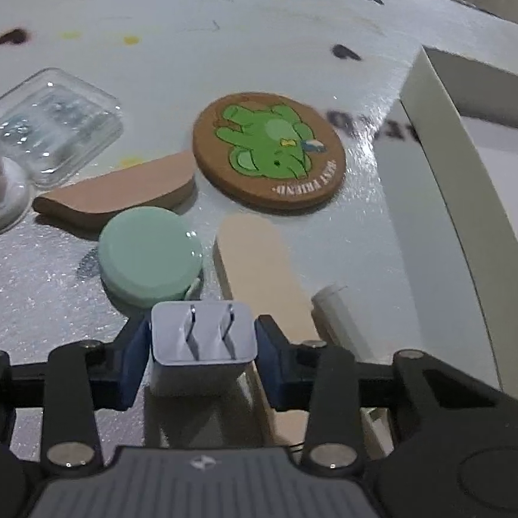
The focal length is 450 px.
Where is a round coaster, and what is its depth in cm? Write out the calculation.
Location: (267, 151)
Edges: (193, 140), (345, 162)
Size in pixels = √((345 − 193)² + (162 − 140)²) = 154 px
Actual size ≈ 9.6 cm
Distance from the camera = focal length × actual size / size in pixels = 450 × 9.6 / 154 = 28.1 cm
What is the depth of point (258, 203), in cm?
24.6
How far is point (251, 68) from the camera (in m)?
0.327
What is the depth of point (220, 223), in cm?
22.3
